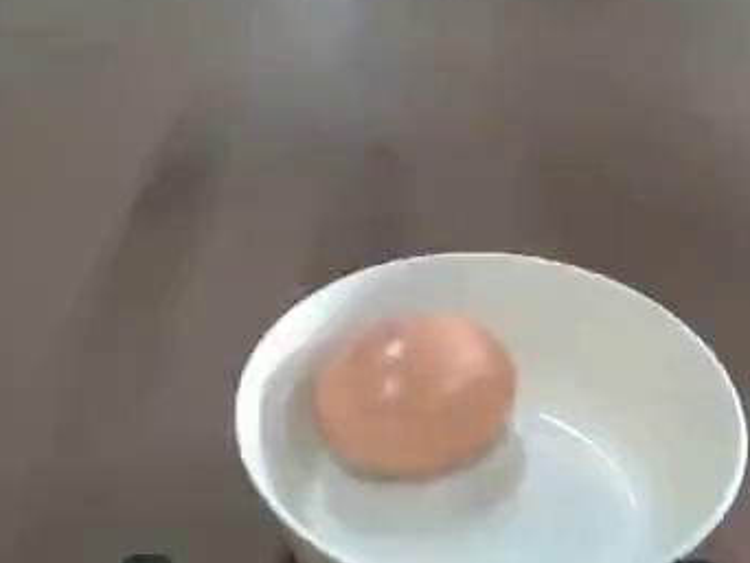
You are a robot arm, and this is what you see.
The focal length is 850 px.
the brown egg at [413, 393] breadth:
53 millimeters.
